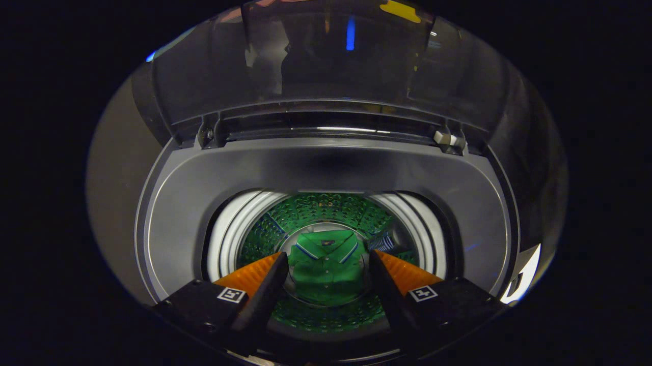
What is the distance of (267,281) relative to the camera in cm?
9.3

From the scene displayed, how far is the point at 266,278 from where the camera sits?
9.8cm

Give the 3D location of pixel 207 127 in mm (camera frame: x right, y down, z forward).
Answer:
(-121, -71, 122)

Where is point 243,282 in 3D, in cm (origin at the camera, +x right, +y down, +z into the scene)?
(-5.8, 7.3, 8.6)

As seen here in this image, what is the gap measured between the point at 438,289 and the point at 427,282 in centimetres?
2.1

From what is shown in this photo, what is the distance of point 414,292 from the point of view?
0.065 m

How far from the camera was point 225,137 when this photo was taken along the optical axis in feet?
0.443

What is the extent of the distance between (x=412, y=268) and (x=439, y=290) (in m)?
0.044

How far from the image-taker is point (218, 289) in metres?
0.062

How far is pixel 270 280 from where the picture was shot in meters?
0.096

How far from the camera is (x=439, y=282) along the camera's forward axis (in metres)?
0.068

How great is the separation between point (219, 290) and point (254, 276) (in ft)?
0.123

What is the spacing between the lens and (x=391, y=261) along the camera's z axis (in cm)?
12.2
